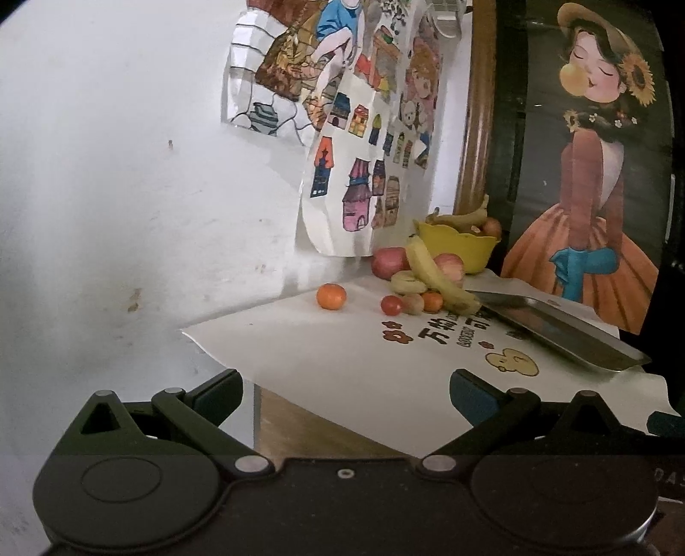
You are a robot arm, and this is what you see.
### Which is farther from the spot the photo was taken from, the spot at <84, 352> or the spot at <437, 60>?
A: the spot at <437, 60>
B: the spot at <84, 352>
A

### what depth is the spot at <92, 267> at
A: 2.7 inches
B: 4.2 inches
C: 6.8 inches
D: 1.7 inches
C

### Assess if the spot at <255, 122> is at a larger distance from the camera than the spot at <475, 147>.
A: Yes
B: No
B

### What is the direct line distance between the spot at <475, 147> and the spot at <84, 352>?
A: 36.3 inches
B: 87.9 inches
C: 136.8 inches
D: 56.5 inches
A

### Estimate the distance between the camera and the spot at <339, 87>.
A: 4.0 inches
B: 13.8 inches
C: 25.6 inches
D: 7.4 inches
B

